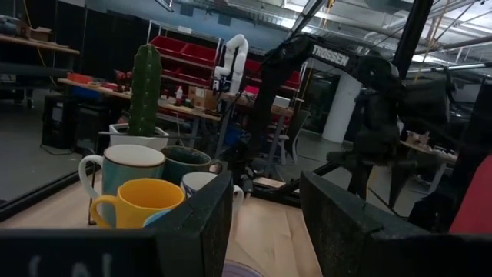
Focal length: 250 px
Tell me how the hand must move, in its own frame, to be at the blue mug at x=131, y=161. 191 mm left; 106 mm down; 251 mm forward
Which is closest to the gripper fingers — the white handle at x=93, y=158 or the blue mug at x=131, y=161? the blue mug
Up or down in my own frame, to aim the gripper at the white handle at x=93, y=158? down
